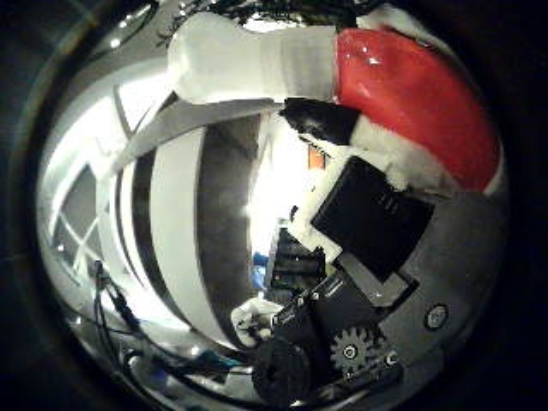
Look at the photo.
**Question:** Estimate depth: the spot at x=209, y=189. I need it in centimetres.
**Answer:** 188.0 centimetres

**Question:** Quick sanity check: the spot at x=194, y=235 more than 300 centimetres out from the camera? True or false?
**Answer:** false

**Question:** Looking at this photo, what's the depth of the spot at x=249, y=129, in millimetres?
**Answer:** 2765 millimetres

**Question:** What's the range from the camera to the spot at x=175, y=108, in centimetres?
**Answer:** 145.4 centimetres

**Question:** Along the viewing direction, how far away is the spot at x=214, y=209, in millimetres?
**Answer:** 2019 millimetres

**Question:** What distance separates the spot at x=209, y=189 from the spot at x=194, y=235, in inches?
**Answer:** 28.6 inches

